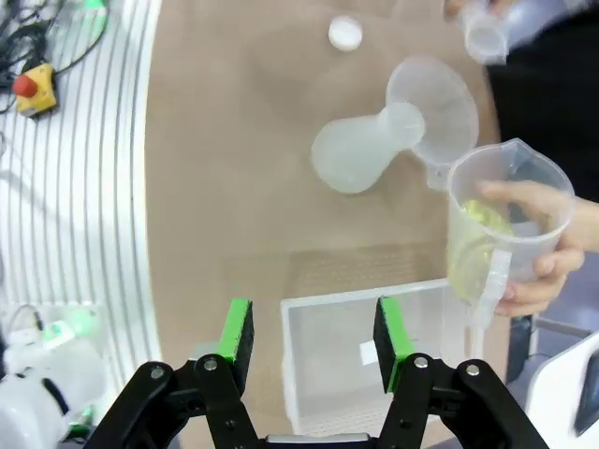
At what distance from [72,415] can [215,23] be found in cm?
61.4

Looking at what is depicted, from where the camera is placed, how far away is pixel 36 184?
486 mm

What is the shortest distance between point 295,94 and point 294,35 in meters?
0.10

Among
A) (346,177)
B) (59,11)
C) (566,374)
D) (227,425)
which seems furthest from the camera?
(566,374)

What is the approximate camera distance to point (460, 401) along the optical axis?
8.8 cm

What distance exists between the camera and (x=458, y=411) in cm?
8.9

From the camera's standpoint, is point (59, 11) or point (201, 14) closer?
point (201, 14)

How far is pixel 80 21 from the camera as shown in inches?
19.40

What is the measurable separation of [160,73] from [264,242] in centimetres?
28.0

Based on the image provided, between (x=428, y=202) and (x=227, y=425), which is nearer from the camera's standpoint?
(x=227, y=425)

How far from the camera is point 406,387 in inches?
3.48

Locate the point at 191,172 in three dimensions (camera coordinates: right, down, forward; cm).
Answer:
(-14.1, -7.5, 42.2)

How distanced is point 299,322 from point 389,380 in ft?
1.16

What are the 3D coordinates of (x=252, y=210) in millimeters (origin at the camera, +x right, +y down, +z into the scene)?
(-62, -25, 440)

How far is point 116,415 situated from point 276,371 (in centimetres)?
39.6

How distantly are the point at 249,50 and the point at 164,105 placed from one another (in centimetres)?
14.6

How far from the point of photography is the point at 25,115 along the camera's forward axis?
17.50 inches

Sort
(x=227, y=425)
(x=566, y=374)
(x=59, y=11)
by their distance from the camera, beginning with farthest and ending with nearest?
(x=566, y=374)
(x=59, y=11)
(x=227, y=425)

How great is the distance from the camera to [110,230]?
0.52m

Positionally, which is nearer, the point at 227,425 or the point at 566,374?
the point at 227,425

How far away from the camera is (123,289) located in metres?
0.53

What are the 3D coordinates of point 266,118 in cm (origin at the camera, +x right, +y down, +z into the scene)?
(-4.6, -15.4, 44.6)

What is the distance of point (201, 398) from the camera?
0.09m
